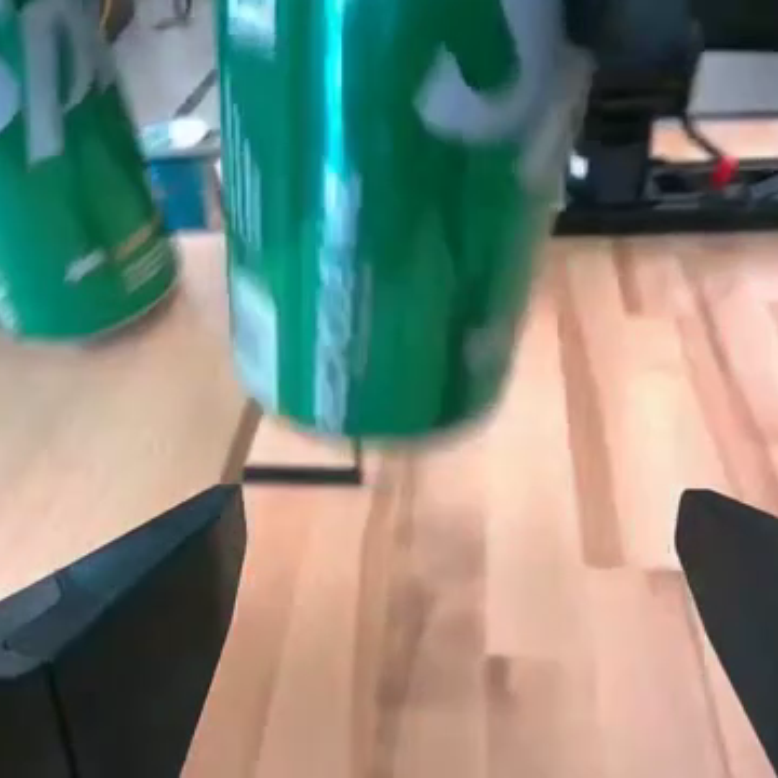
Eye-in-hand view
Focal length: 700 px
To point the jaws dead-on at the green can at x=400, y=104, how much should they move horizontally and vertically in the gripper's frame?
left: 1.0 centimetres, then up: 6.0 centimetres

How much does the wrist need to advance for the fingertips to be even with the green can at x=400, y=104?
approx. 1.4 centimetres

